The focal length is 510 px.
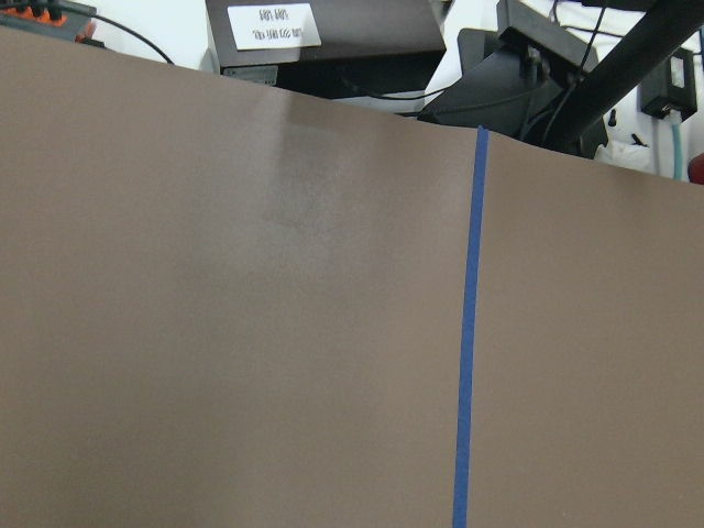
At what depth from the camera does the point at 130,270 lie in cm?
35.7

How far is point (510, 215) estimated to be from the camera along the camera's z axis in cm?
45.1

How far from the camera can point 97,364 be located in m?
0.332

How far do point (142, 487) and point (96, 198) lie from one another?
0.202 meters

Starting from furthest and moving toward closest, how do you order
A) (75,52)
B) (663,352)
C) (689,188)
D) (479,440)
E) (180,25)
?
(180,25)
(689,188)
(663,352)
(75,52)
(479,440)

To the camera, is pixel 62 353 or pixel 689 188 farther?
pixel 689 188

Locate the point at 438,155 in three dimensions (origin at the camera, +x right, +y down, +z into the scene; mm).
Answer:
(77, -95, 454)

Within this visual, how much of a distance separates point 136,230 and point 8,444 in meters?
0.156

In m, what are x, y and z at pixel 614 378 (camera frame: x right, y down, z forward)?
(0.217, 0.097, 0.420)

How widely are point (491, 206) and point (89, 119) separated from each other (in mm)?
335

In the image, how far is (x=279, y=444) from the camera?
0.342 metres

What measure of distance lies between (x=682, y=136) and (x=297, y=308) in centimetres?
59.0

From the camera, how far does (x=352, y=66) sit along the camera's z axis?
511mm

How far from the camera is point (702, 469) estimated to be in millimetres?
411

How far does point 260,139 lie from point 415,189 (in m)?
0.137

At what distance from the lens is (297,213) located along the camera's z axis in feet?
1.320

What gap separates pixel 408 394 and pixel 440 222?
14.6 cm

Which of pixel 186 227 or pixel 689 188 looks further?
pixel 689 188

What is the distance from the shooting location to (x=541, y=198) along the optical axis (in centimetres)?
46.5

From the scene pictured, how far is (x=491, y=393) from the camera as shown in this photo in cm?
39.0

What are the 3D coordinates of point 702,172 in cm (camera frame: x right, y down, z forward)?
(39.7, -10.2, 57.4)

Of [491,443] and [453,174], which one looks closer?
[491,443]

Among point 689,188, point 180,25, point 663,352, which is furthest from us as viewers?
point 180,25
